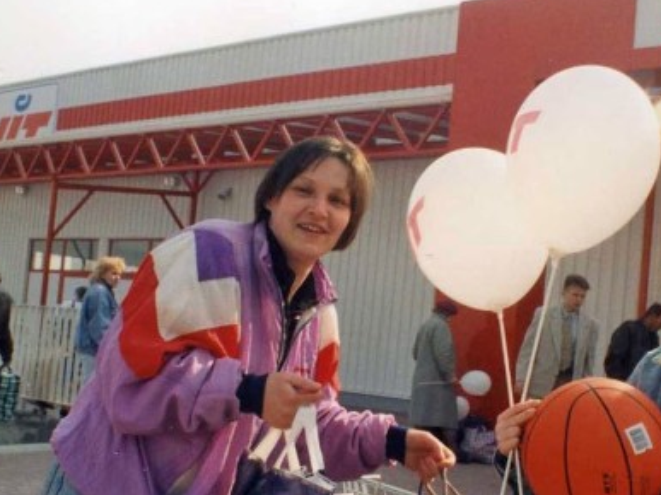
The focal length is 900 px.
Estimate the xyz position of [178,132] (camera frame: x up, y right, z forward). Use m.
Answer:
(1.89, -2.51, 15.31)

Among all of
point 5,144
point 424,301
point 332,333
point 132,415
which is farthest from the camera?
point 5,144

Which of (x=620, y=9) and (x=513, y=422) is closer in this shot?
(x=513, y=422)

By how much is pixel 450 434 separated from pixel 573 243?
7148 mm

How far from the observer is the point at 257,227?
2054mm

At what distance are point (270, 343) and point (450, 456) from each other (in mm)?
524

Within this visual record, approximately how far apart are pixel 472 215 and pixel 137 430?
198 centimetres

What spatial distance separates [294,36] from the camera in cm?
1710

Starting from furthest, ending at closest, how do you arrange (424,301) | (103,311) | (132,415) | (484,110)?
(424,301) → (484,110) → (103,311) → (132,415)

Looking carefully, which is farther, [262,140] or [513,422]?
[262,140]

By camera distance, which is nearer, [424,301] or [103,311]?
[103,311]

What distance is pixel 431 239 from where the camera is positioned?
357 cm

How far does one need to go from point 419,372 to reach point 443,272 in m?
6.23

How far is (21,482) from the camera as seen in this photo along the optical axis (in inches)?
310

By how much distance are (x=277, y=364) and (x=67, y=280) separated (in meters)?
18.3

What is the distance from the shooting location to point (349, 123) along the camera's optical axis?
1341 cm

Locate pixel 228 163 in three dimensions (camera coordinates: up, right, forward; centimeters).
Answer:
(138, -168, 1519)

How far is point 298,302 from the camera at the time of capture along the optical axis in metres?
2.11

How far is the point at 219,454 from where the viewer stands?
1915 mm

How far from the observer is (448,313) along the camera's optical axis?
32.3ft

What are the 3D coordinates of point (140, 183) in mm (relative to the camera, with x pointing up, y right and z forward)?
(1239, -3735, 18205)

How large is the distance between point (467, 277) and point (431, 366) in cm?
623

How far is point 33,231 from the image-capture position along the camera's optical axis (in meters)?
20.5
